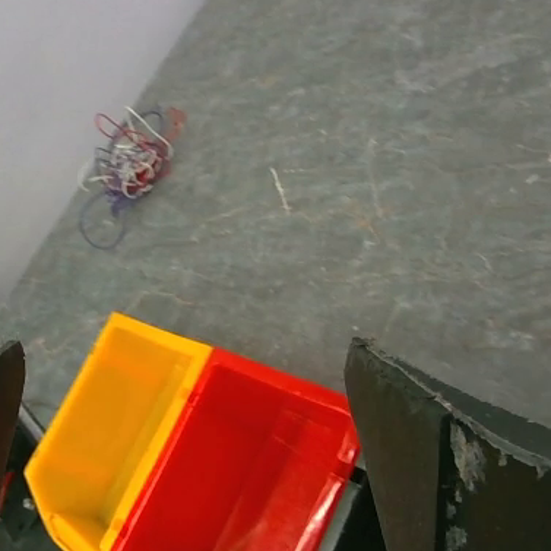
Operator: Does a 20cm forward stroke of the gripper leave the fingertips short of the yellow bin located at column 86, row 471? Reply YES or NO.
Robot: NO.
Operator: If the yellow bin located at column 86, row 471 stays put, which way does the red bin located at column 214, row 548 go to reach it, right or left?
Robot: left
